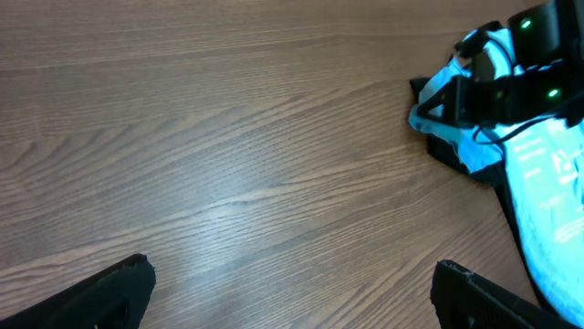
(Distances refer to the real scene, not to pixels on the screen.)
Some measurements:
Operator: What is the direct line distance between pixel (36, 111) and pixel (315, 52)?
Robot: 38.4 cm
Operator: Give me the range from the camera to pixel (467, 15).
Robot: 68.6 cm
Operator: Seen from the camera, which is farther off, pixel (186, 296) or pixel (406, 56)?
Robot: pixel (406, 56)
